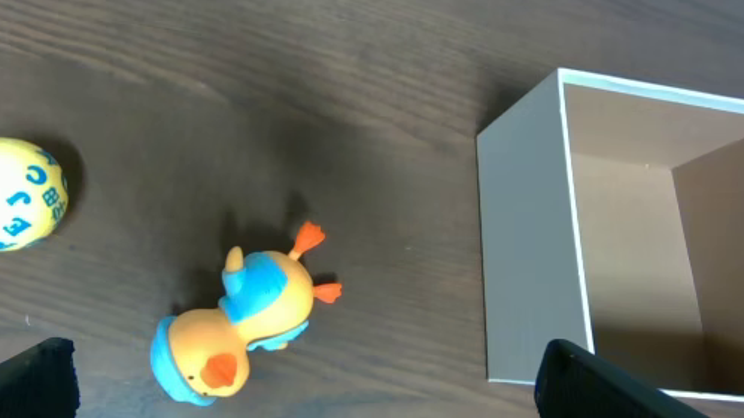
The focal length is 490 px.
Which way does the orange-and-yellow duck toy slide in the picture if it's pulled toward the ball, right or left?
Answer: left
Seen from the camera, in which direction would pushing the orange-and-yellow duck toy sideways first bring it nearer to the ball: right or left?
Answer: left
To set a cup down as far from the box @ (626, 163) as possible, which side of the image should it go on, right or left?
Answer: left
